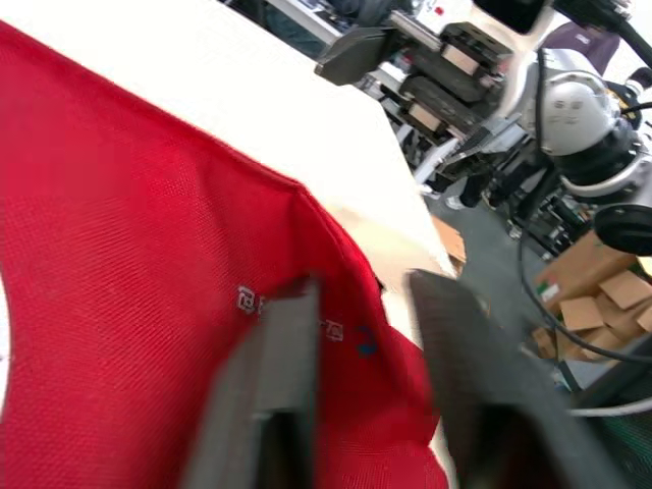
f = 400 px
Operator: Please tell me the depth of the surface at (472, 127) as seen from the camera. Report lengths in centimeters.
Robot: about 21.0 cm
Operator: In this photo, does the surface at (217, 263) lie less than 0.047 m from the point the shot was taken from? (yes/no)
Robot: no
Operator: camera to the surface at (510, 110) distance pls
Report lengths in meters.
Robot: about 0.221 m
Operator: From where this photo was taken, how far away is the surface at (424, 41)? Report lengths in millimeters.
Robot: about 214 mm
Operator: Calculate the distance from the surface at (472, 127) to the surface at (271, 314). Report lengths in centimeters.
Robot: about 18.1 cm
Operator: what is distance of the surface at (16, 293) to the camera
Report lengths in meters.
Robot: about 0.072 m
